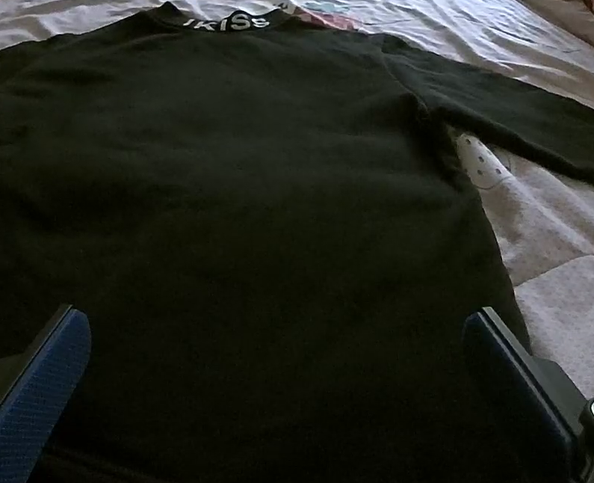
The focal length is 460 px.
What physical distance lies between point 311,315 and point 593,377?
142 mm

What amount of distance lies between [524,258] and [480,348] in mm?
153

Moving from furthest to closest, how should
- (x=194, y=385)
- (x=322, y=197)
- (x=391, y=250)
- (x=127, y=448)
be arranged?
(x=322, y=197), (x=391, y=250), (x=194, y=385), (x=127, y=448)

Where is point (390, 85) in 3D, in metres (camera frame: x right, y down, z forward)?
(0.078, -0.126, 0.354)

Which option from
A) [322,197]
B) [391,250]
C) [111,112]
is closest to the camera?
[391,250]

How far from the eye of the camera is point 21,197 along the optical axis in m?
0.25

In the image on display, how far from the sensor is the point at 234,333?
0.658 feet

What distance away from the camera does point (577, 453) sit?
0.209ft

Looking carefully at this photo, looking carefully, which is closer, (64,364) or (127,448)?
(64,364)

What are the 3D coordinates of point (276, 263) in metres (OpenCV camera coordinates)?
(-0.010, 0.011, 0.228)

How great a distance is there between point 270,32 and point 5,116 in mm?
272

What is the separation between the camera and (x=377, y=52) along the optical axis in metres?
0.40

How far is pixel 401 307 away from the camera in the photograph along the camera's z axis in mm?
210

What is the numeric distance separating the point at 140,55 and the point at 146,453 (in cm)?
36.6

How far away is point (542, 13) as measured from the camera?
53.8cm

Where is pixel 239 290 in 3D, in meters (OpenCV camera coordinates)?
(-0.027, 0.023, 0.217)

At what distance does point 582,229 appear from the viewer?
247 millimetres

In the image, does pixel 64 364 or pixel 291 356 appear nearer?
pixel 64 364

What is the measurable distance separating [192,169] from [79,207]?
74 millimetres

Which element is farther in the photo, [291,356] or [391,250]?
[391,250]

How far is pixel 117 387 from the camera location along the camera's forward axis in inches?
6.99

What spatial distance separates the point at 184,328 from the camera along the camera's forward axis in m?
0.20

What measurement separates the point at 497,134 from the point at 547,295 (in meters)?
0.13
